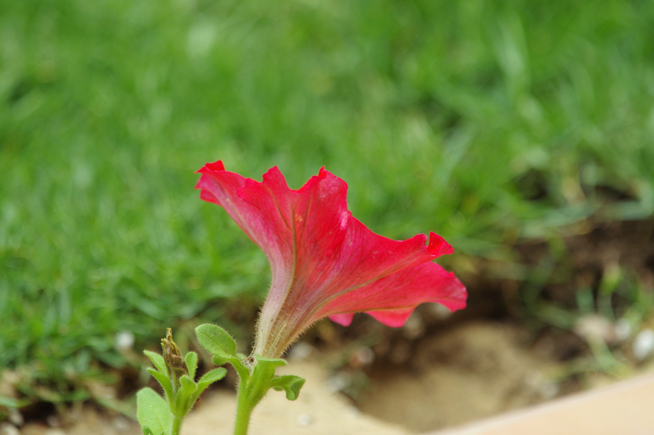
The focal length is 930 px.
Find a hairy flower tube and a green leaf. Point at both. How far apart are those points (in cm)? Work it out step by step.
Hairy flower tube: pixel (327, 256), depth ≈ 21.6 cm
Green leaf: pixel (216, 341), depth ≈ 21.0 cm
Offset in the image plane ≈ 3.1 cm
Depth offset = 21.6 - 21.0 = 0.6 cm
Distance = √(offset in the image plane² + depth offset²) = √(3.1² + 0.6²) = 3.2 cm
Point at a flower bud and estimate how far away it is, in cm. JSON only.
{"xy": [173, 360], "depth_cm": 20.9}
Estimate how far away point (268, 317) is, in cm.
21.9
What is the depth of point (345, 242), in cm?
21.4
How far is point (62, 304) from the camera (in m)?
0.323
